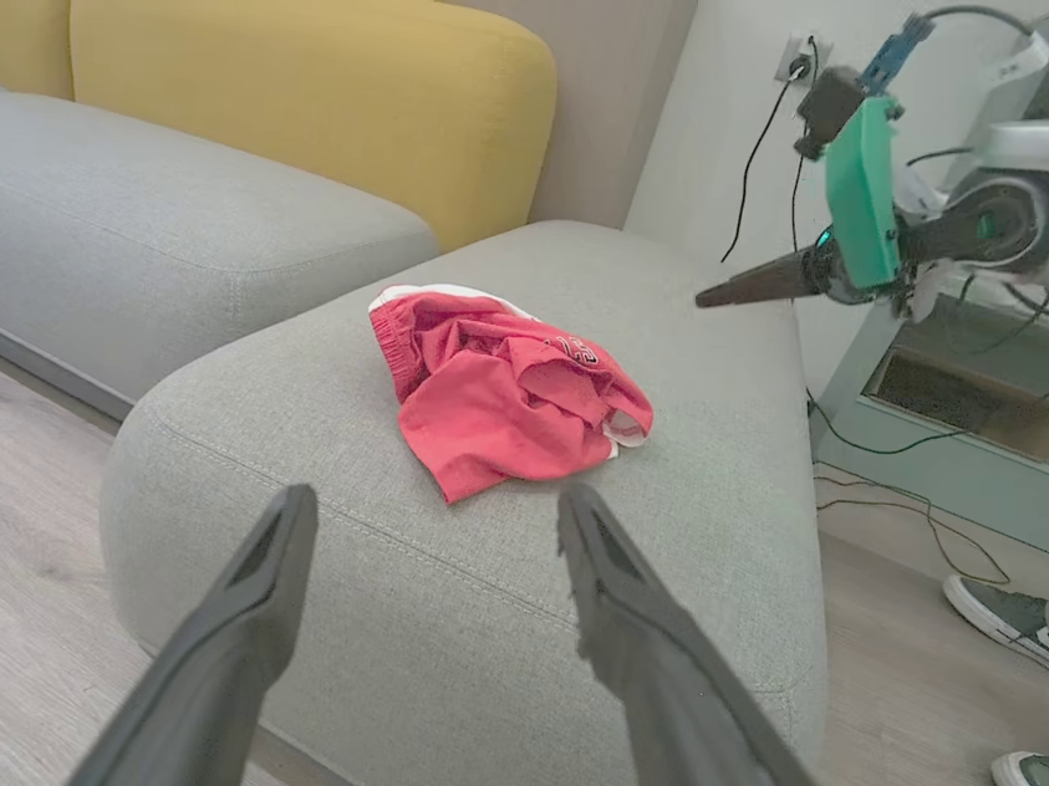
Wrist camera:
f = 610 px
From the image, the width of the red garment near (525, 406) is estimated at fifteen centimetres.
The camera is separated from the red garment near (525, 406) by forty-one centimetres.
